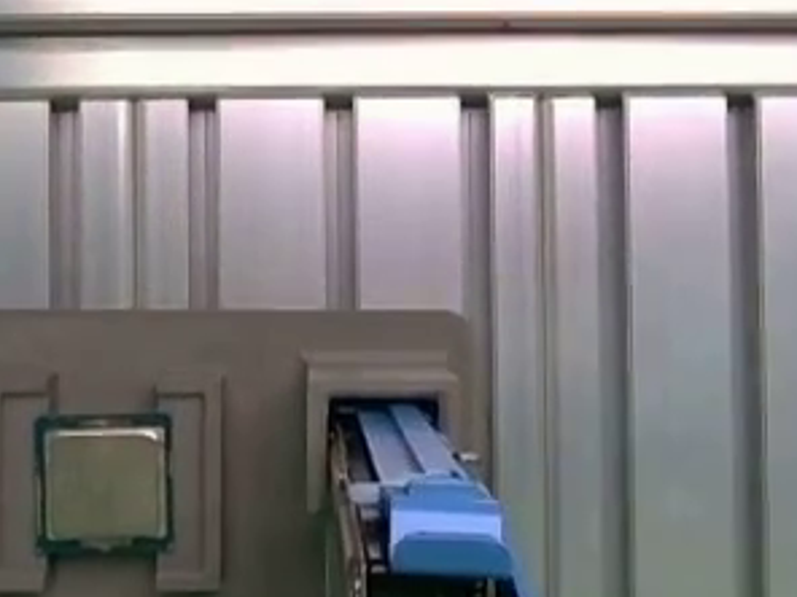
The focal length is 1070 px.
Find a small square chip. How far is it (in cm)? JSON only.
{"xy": [100, 461], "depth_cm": 28.3}
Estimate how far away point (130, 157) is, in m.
0.31
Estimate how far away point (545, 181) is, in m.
0.31
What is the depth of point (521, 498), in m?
0.31
